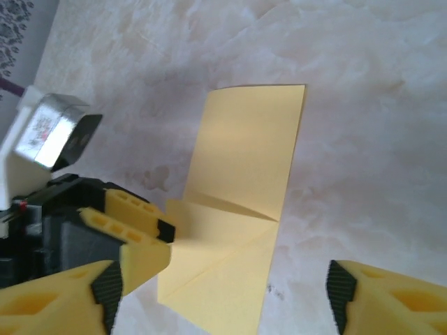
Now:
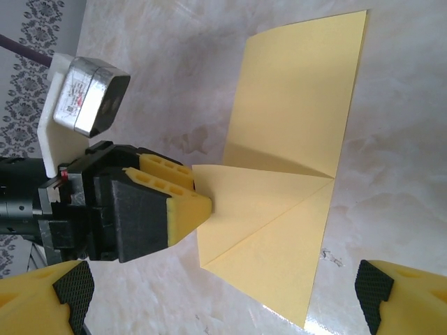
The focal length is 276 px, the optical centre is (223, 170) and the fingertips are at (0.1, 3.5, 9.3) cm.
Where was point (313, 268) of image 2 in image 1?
[260, 302]
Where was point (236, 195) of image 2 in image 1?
[194, 233]
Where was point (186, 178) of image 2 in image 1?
[151, 217]
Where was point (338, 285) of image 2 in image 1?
[280, 317]
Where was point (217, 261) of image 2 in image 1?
[174, 295]
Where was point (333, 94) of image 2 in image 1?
[279, 150]
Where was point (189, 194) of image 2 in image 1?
[148, 240]
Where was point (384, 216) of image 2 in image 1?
[317, 255]
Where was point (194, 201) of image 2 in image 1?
[151, 249]
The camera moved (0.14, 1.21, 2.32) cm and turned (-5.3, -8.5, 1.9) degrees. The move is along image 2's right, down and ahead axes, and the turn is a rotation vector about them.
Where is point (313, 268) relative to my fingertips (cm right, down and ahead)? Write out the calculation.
Match in image 1: (260, 302)
Lens distortion: small
Corrected for the turn = (260, 302) rotated by (5.3, 8.5, -1.9) degrees = (305, 274)
Shift in x = 305 − 313 = -8 px, too small to triangulate
Estimated depth ≈ 16.8 cm
Right of the camera = (x − centre x) × depth / focal length = (313 − 223) × 16.8 / 276 = 5.5 cm
Down from the camera = (y − centre y) × depth / focal length = (268 − 170) × 16.8 / 276 = 6.0 cm
From the fingertips = (right, down, depth) − fingertips = (5.5, 6.0, 16.8) − (0.1, 3.5, 9.3) = (5.4, 2.5, 7.5) cm
Between the fingers? no
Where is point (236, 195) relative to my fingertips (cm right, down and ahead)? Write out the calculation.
Match in image 1: (194, 233)
Lens distortion: small
Corrected for the turn = (194, 233) rotated by (5.3, 8.5, -1.9) degrees = (237, 207)
Shift in y = 207 − 195 = 12 px
Pixels from centre = 207 − 170 = 37 px
Depth = (focal length × move down − pixels from centre × move ahead) / shift = (276 × 1.21 − 37 × 2.32) / 12 = (333.96 − 85.84) / 12 = 248.12 / 12 = 20.7 cm
Right of the camera = (x − centre x) × depth / focal length = (236 − 223) × 20.7 / 276 = 1.0 cm
Down from the camera = (y − centre y) × depth / focal length = (195 − 170) × 20.7 / 276 = 1.9 cm
From the fingertips = (right, down, depth) − fingertips = (1.0, 1.9, 20.7) − (0.1, 3.5, 9.3) = (0.9, -1.6, 11.4) cm
Between the fingers? no
